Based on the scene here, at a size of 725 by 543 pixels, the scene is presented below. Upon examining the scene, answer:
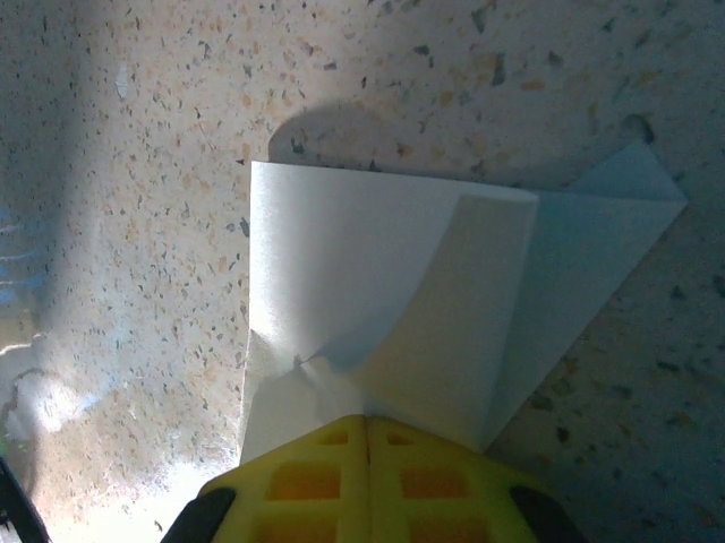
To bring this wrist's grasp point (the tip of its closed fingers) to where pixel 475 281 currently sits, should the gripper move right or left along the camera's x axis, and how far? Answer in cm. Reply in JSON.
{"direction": "right", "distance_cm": 1.7}

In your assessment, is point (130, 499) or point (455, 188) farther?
point (130, 499)

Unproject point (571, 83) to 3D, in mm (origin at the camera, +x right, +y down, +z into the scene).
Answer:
(29, -27, 61)

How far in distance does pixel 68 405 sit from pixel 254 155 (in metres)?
0.19

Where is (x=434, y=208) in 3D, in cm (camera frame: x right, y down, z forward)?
(1.2, -1.2, 7.6)

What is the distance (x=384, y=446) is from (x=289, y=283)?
4.2cm

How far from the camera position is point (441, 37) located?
0.07 meters

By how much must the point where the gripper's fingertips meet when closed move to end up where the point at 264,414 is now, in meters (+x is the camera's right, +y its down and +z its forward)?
(-0.028, 0.002, 0.023)

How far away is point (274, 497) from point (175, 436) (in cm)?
10.2

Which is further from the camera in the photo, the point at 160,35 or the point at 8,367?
the point at 8,367

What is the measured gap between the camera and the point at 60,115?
0.17 metres

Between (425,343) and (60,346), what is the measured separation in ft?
0.68

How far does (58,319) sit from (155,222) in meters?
0.11

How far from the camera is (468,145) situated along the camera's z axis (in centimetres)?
7.2

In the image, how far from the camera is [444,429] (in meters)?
0.08

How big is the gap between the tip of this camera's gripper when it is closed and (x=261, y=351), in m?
0.04

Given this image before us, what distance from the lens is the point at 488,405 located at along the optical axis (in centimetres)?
7.6

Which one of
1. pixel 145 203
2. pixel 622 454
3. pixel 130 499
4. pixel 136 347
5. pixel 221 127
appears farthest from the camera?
pixel 130 499

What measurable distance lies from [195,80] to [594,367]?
0.11m

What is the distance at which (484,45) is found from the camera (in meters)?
0.07

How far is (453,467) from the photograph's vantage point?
0.07m

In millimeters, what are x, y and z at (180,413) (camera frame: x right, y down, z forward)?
(-61, 46, 147)

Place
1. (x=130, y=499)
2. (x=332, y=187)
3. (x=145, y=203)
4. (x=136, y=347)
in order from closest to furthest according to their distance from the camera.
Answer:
(x=332, y=187)
(x=145, y=203)
(x=136, y=347)
(x=130, y=499)

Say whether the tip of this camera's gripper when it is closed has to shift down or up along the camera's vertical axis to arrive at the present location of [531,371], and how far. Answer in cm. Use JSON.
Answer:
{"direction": "up", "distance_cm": 1.9}

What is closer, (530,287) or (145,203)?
(530,287)

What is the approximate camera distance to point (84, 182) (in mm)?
167

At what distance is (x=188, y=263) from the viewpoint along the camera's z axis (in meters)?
0.13
